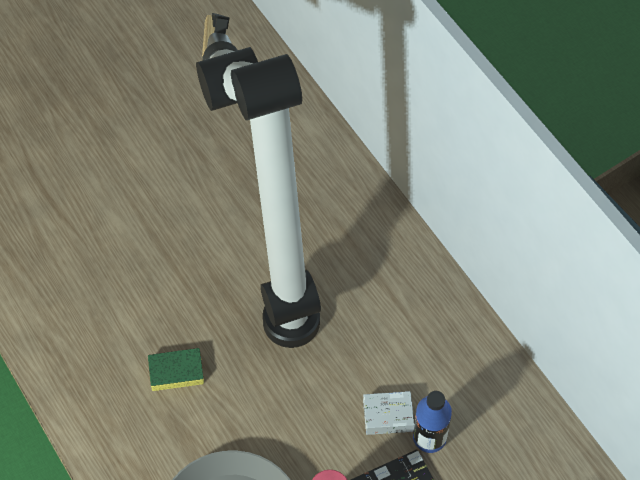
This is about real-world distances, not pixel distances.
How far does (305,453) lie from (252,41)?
915 mm

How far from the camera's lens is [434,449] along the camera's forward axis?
2.47 meters

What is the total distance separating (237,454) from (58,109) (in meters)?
0.84

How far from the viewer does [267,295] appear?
2.48 meters

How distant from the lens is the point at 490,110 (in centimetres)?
224.1

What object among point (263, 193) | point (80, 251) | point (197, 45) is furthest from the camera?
point (197, 45)

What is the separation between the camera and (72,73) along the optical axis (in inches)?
114.32

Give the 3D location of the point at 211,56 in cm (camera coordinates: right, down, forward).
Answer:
(-17.1, -28.9, 226.2)

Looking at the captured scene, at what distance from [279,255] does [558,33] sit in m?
1.98

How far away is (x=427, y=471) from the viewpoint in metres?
2.45

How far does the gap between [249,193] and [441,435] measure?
0.63 meters

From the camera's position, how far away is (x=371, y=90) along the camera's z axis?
264.7 centimetres

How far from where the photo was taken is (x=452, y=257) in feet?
8.79

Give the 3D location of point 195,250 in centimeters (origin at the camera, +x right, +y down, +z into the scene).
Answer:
(-23.3, 2.0, 268.8)

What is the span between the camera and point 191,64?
9.567 ft

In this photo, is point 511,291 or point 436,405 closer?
point 436,405

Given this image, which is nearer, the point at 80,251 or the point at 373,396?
the point at 373,396
